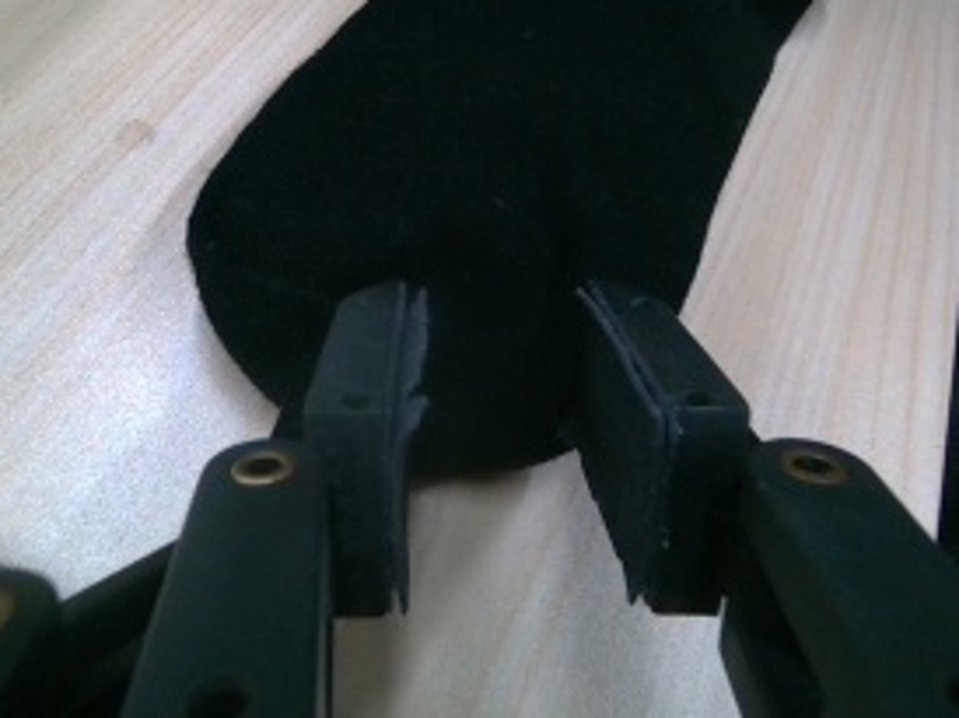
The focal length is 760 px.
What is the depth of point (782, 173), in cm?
15.8
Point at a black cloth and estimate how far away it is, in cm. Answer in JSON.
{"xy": [481, 155], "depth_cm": 11.6}
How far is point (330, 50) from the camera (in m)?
0.128
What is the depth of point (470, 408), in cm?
9.7
